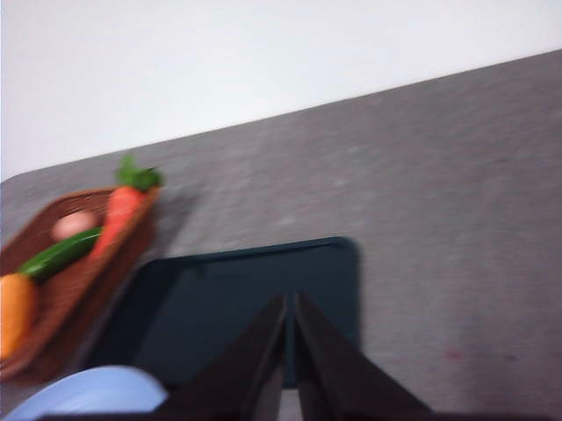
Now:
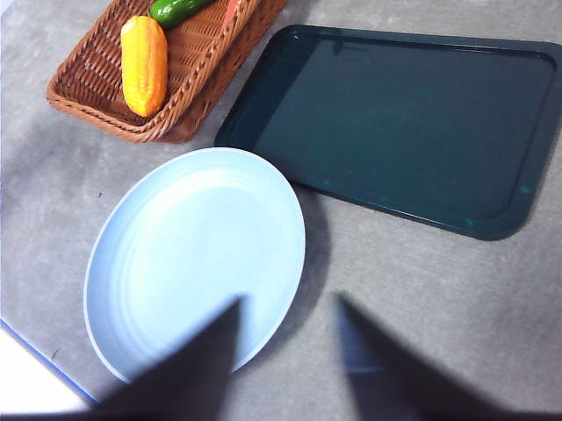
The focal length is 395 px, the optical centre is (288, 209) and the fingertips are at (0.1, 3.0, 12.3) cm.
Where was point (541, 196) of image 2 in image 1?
[366, 337]
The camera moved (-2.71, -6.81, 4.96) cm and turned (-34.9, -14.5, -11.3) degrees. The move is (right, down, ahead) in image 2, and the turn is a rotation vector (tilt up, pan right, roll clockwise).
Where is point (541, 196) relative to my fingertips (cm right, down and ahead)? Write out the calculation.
In image 1: (366, 337)
Lens distortion: small
Without the rotation = (366, 337) rotated by (34.9, 14.5, 11.3) degrees = (473, 114)
Disparity in y = 114 - 196 = -82 px
Pixels from centre = 114 - 209 = -95 px
Depth = (focal length * move down - pixels from centre * move ahead) / disparity = (395 * (-6.81) - (-95) * 4.96) / (-82) = (-2689.95 - (-471.2)) / (-82) = -2218.75 / (-82) = 27.1 cm
Right of the camera: about 17.2 cm
Down from the camera: about -0.9 cm
Offset = (right, down, depth) - fingertips = (17.2, -0.9, 27.1) - (0.1, 3.0, 12.3) = (17.1, -3.9, 14.8) cm
Would the fingertips close on that exact spot? no
